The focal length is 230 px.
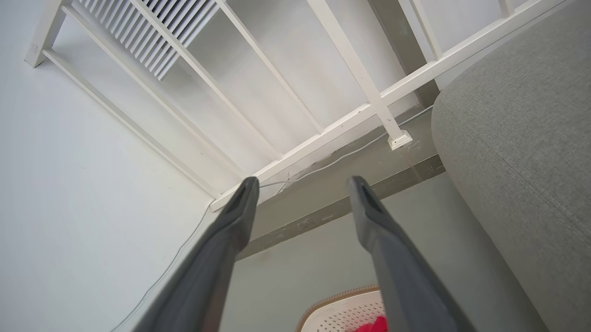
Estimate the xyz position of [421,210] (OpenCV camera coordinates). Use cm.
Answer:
(34.8, 12.4, 61.6)

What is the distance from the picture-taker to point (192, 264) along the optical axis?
6.5 centimetres

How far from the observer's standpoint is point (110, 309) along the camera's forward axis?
35.01 inches

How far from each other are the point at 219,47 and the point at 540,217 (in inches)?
39.98

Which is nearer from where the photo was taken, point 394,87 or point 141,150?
point 394,87

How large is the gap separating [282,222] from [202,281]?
847mm

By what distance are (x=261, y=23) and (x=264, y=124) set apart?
0.408 meters

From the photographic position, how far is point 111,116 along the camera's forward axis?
844mm

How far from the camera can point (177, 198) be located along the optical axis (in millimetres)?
980

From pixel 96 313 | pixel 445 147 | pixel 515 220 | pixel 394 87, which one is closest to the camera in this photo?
pixel 515 220

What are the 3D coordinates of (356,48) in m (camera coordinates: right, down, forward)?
(0.231, -0.439, 0.844)

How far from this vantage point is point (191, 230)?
102.1cm

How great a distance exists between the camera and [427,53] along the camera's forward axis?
76.8 cm

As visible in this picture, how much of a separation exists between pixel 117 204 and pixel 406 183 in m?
1.062

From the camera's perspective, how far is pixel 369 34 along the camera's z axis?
81.7 cm

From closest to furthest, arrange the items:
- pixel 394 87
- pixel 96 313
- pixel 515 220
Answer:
1. pixel 515 220
2. pixel 394 87
3. pixel 96 313

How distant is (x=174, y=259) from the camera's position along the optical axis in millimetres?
993

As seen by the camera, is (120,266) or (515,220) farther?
(120,266)

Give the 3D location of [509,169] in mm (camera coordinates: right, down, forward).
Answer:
(227, 5, 233)

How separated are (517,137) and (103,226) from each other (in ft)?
3.922

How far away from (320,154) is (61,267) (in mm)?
1111

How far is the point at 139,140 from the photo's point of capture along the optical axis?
89.3 centimetres

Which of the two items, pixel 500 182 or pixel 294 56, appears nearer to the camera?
pixel 500 182
